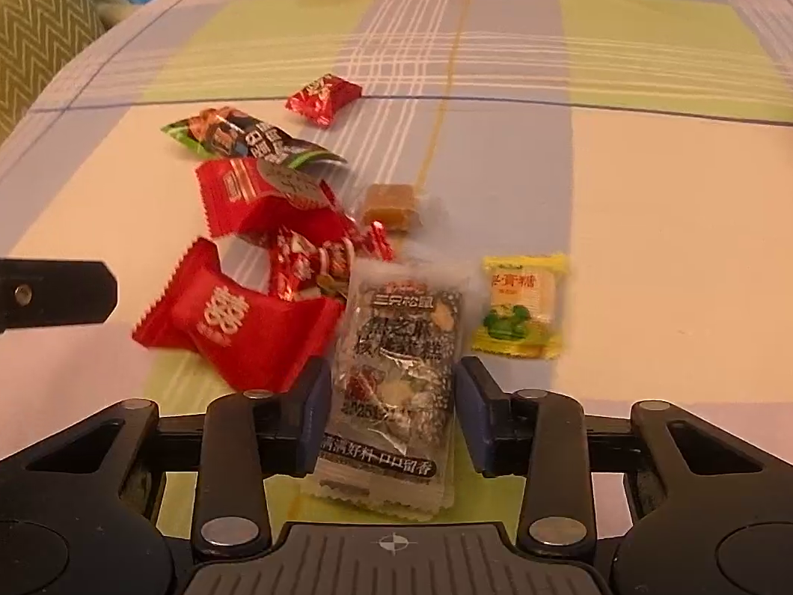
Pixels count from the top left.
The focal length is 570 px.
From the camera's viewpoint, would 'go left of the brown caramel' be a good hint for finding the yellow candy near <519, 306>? no
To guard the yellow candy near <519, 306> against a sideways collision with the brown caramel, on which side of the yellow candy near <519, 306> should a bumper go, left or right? left
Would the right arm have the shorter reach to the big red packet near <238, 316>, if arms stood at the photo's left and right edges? no
